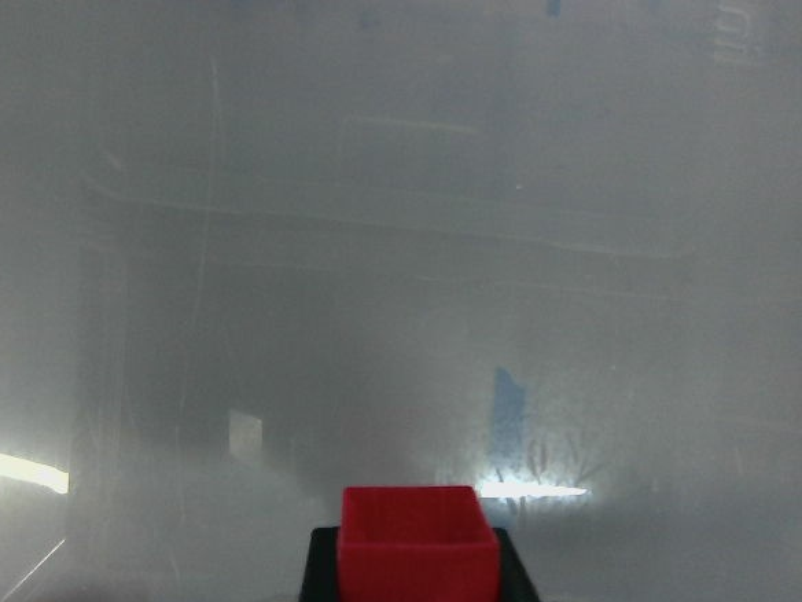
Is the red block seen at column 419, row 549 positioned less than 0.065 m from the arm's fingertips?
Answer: Yes.
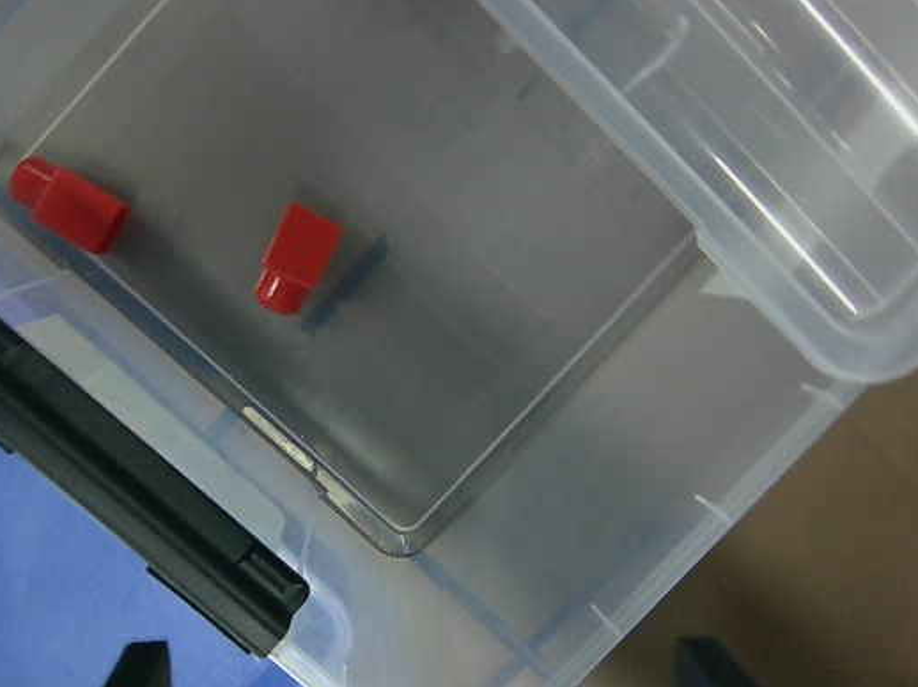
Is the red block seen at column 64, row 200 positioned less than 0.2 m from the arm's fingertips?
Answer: No.
